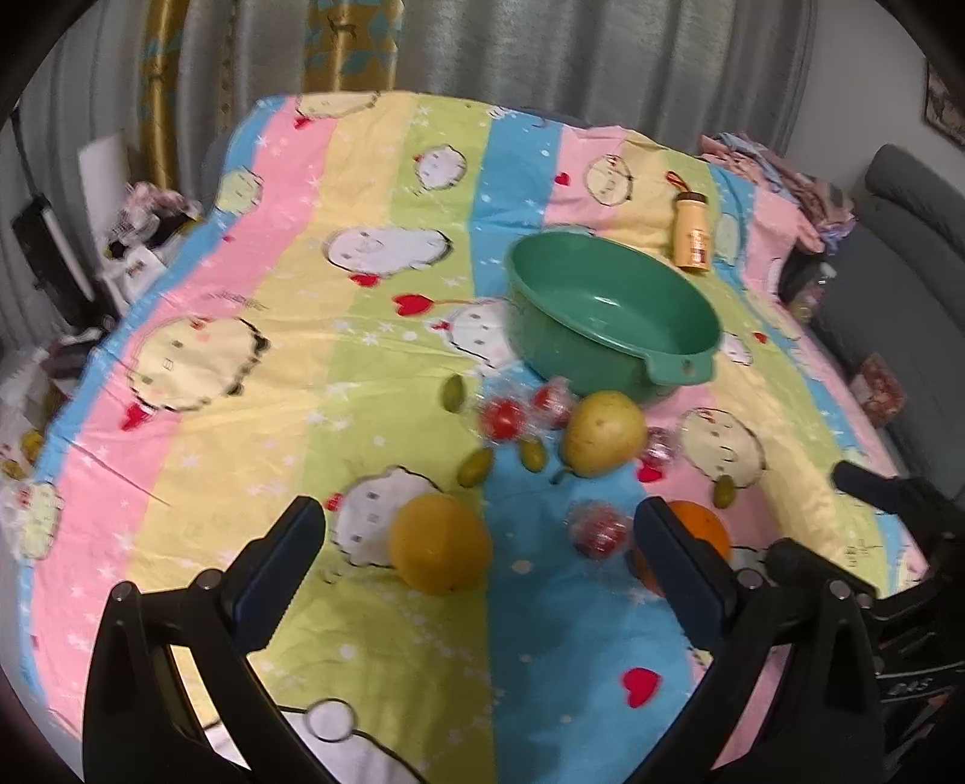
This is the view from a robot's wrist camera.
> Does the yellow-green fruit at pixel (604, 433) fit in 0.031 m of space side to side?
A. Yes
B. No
B
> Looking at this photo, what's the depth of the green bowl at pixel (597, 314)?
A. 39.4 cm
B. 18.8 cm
A
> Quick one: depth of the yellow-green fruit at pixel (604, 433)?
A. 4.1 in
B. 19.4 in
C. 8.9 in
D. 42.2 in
C
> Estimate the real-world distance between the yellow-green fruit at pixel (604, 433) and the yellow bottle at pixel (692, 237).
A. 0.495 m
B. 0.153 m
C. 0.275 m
A
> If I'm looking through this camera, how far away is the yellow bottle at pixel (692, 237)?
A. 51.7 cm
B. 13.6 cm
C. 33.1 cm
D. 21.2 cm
A
